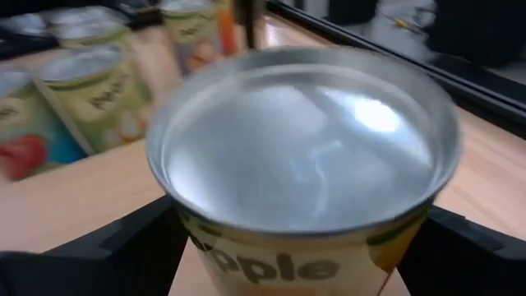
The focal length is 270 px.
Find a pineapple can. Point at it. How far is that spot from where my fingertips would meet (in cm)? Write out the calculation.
Where the fingertips would meet: pixel (287, 195), depth: about 10.9 cm
Pineapple can: pixel (101, 99), depth: about 21.5 cm
Forward = object depth - fingertip depth = 21.5 - 10.9 = 10.6 cm
Right of the fingertips: about -14.1 cm
Down from the fingertips: about -6.0 cm
Straight-line distance = sqrt(forward^2 + right^2 + down^2) = sqrt(10.6^2 + (-14.1)^2 + (-6.0)^2) = 18.6 cm
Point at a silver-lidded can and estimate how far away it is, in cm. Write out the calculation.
Location: (189, 15)
Opposite edges: (171, 39), (218, 23)
Span in pixels = sqrt((218 - 171)^2 + (39 - 23)^2) = 50 px
Real span: about 6.4 cm
Depth = focal length * real span / span in pixels = 270 * 6.4 / 50 = 34.6 cm
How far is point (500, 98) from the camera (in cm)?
26.3
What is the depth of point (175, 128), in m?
0.09
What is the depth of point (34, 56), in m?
0.53
